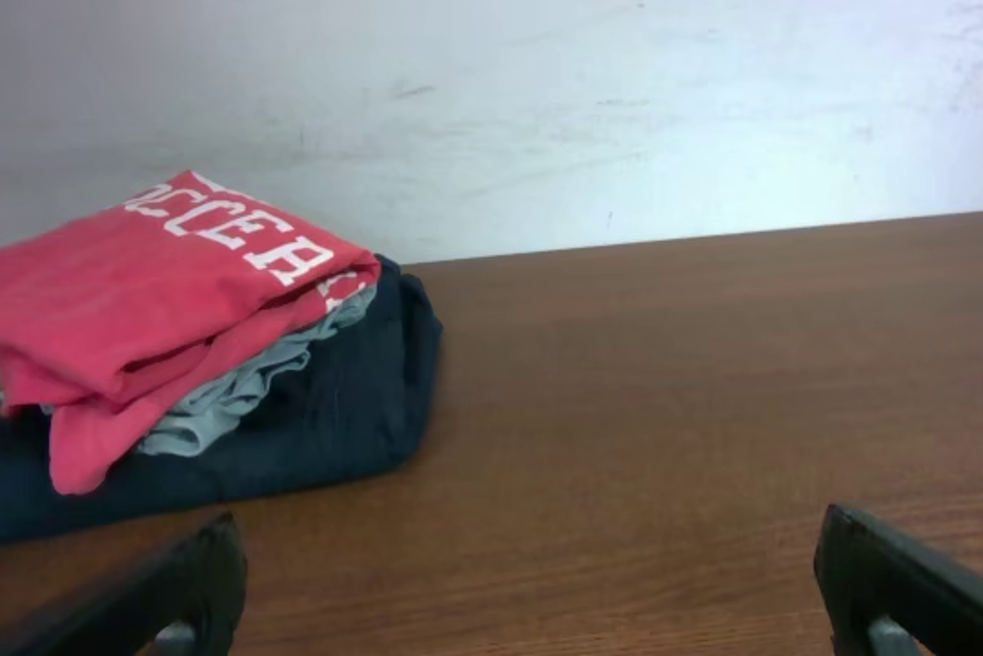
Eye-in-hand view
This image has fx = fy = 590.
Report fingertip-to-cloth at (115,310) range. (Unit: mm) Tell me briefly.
The gap is 299 mm.
